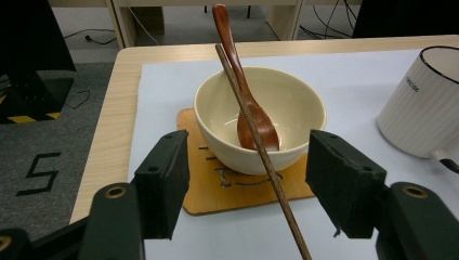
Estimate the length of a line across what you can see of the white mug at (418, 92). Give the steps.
True size ≈ 10.8 cm
Endpoints: (418, 56), (418, 156)
Size in the image = 156 − 56 = 100 px
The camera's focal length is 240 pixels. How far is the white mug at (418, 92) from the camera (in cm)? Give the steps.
Depth = focal length × true size / size in the image = 240 × 10.8 / 100 = 25.9 cm
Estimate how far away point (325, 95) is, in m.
0.34
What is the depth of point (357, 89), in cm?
35.8
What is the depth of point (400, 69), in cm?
40.4
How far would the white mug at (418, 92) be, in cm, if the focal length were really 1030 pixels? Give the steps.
Depth = focal length × true size / size in the image = 1030 × 10.8 / 100 = 111.2 cm
